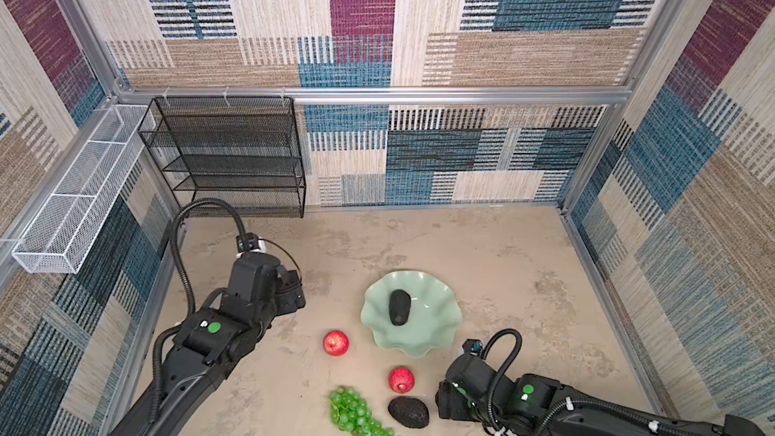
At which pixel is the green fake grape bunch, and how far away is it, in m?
(350, 412), 0.813 m
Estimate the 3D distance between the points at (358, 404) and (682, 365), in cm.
67.5
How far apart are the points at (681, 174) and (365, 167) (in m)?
0.73
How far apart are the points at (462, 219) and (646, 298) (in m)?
0.49
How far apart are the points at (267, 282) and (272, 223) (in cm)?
66.3
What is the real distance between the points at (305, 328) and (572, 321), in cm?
64.5
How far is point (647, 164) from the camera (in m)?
0.93
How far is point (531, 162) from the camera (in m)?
1.16
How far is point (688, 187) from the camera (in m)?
0.81
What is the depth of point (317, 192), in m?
1.23
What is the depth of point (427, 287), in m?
1.00
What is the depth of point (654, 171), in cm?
90.5
